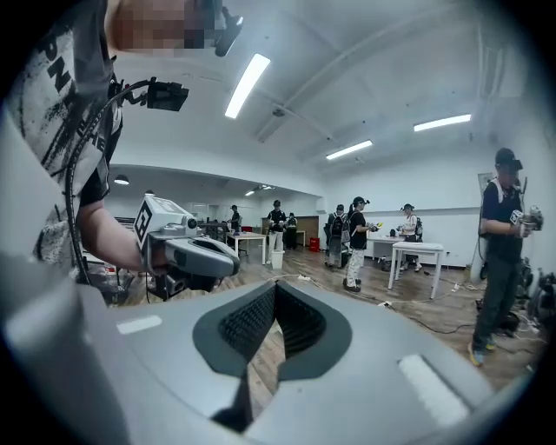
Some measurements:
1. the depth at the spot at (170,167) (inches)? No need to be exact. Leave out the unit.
86
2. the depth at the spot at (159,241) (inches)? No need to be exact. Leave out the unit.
5
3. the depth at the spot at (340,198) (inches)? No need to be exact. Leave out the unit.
178
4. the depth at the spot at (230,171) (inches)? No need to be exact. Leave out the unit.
116
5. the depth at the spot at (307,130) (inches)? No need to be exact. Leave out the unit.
119
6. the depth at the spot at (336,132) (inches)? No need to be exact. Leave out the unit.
115
